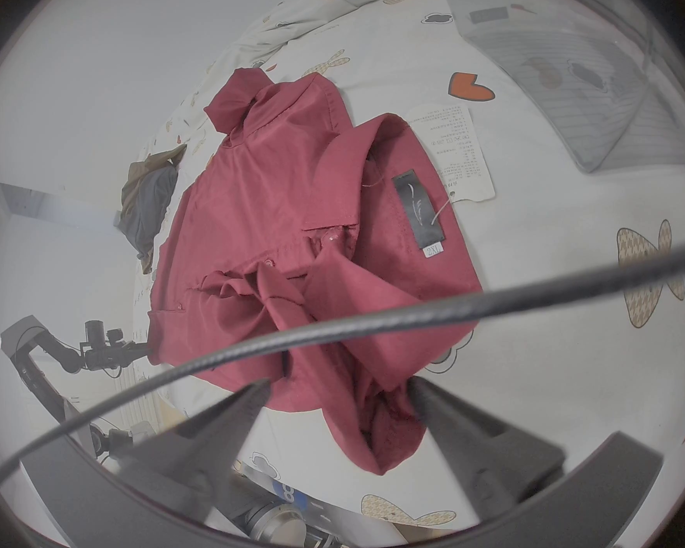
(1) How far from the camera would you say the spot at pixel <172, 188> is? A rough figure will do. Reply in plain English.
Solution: It's 52 centimeters away.
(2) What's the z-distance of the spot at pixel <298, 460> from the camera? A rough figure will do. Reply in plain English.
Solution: Around 14 centimeters.
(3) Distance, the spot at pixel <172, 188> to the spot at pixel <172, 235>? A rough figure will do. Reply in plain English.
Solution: Approximately 34 centimeters.
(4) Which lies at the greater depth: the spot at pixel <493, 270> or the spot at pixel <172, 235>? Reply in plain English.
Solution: The spot at pixel <172, 235> is further.
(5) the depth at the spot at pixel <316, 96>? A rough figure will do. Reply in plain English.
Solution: Its depth is about 17 centimeters.
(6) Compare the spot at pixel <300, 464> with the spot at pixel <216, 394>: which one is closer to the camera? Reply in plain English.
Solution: Looks like the spot at pixel <300, 464>.
